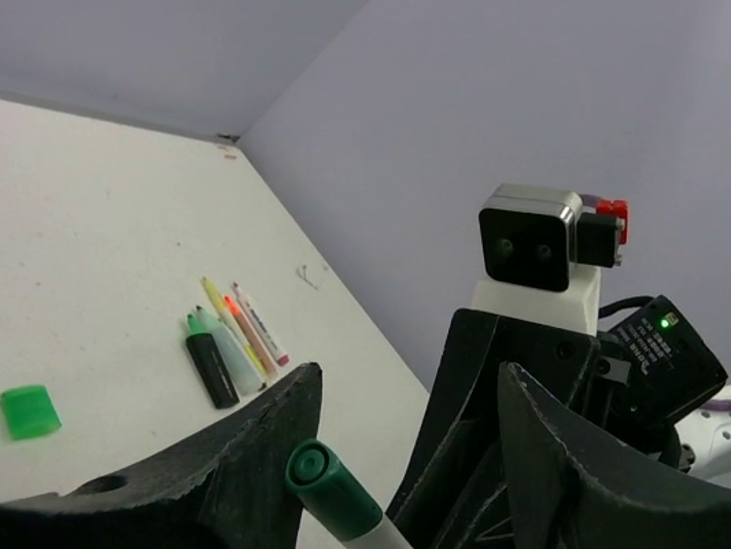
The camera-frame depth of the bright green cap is 335 millimeters.
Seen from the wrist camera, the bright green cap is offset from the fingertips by 255 millimeters left.
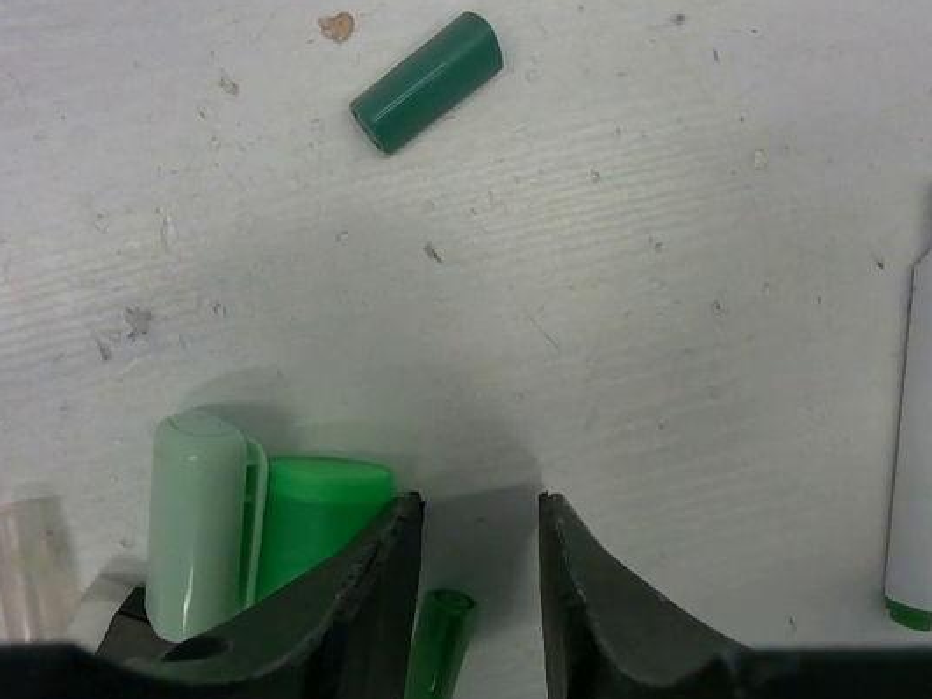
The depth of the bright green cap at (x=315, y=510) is 135 millimeters.
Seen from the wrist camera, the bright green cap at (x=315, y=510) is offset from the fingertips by 34 millimeters left.
